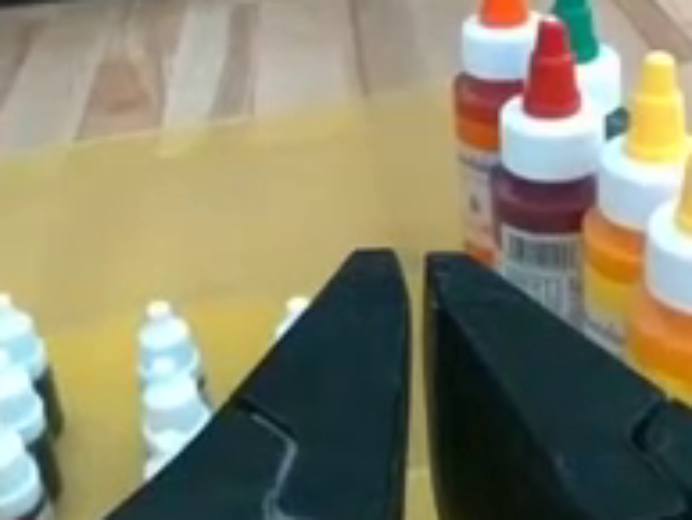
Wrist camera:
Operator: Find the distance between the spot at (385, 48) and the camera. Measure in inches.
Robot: It's 24.1 in away.
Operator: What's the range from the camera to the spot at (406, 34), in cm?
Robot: The depth is 62.6 cm.
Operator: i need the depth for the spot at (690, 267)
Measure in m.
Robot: Its depth is about 0.245 m.
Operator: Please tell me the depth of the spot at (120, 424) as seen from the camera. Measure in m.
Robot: Around 0.367 m.
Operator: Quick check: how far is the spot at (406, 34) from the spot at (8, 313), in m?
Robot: My estimate is 0.339 m.
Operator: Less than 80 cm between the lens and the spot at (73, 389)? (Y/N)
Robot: Y
